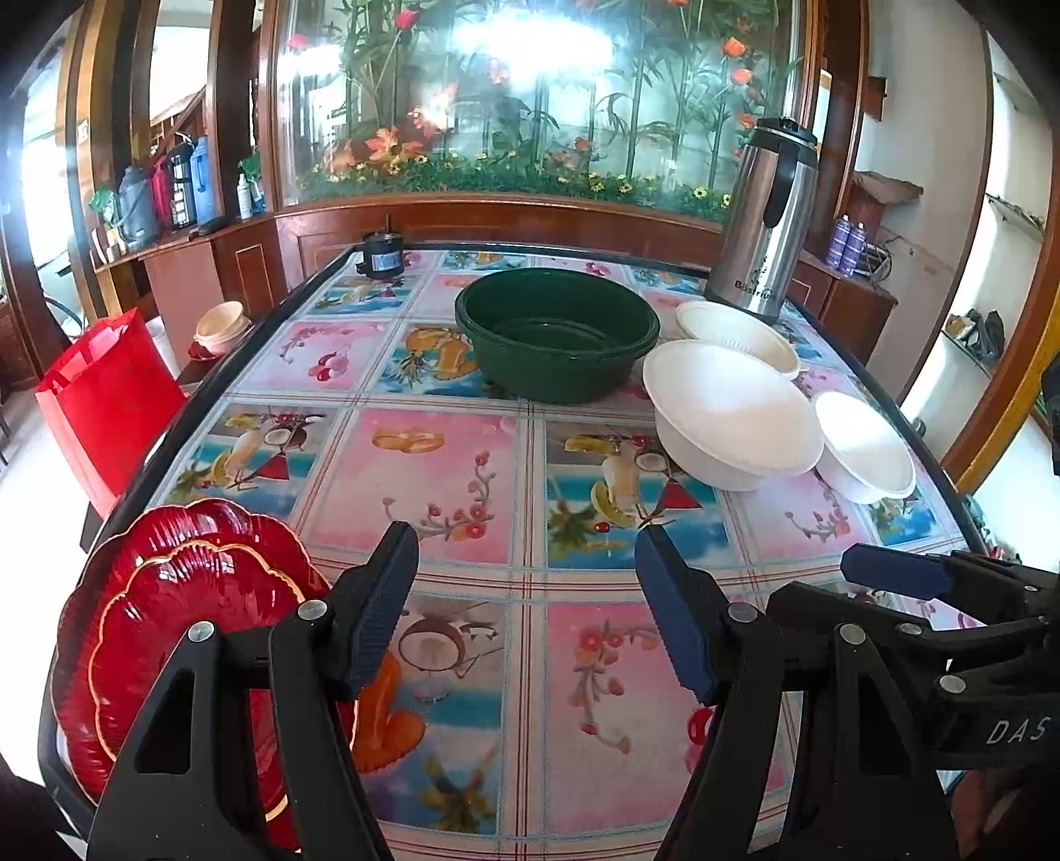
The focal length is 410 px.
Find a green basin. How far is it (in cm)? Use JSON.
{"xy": [557, 336], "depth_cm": 41.0}
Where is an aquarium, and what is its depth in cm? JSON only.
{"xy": [638, 102], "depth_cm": 94.8}
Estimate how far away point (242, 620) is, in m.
0.164
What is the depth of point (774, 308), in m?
0.493
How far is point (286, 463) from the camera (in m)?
0.261
